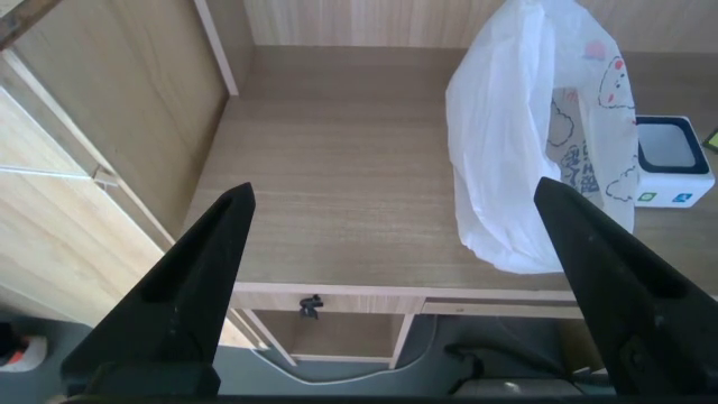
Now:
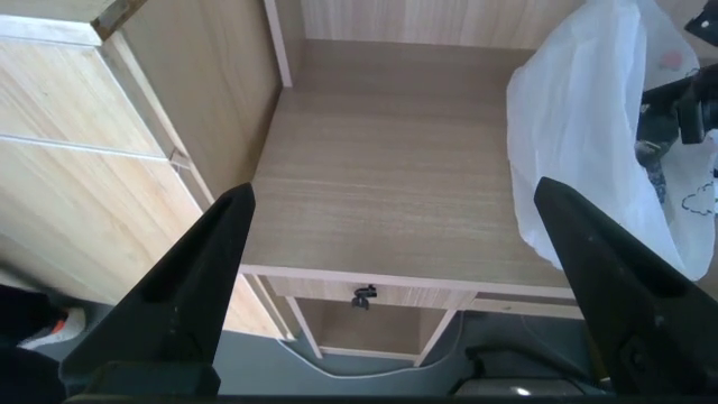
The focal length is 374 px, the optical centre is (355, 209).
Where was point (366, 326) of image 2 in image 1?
[338, 331]
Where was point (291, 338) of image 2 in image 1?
[264, 347]
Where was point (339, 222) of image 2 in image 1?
[280, 232]
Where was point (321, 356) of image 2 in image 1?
[295, 363]
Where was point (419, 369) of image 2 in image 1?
[394, 371]
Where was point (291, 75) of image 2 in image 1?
[236, 83]
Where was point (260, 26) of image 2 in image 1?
[197, 35]
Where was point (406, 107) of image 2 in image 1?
[354, 111]
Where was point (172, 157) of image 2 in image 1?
[95, 175]
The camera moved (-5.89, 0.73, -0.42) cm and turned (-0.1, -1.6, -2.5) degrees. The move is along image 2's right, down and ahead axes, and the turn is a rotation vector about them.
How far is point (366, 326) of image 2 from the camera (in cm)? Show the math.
In image 1: (338, 331)
Lens distortion: small
With the camera's turn undone = (338, 331) rotated by (0.1, 1.6, 2.5) degrees = (343, 330)
Parallax in x = 343 − 366 = -23 px
Pixels from centre = 343 − 355 = -12 px
Depth = (focal length × move right − pixels from centre × move ahead) ÷ parallax = (374 × (-5.89) − (-12) × (-0.42)) ÷ (-23) = (-2202.86 − 5.04) ÷ (-23) = -2207.9 ÷ (-23) = 96.0 cm
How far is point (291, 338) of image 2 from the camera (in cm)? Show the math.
In image 1: (264, 347)
Lens distortion: small
With the camera's turn undone = (264, 347) rotated by (0.1, 1.6, 2.5) degrees = (269, 342)
Parallax in x = 269 − 291 = -22 px
Pixels from centre = 269 − 355 = -86 px
Depth = (focal length × move right − pixels from centre × move ahead) ÷ parallax = (374 × (-5.89) − (-86) × (-0.42)) ÷ (-22) = (-2202.86 − 36.12) ÷ (-22) = -2238.98 ÷ (-22) = 101.8 cm
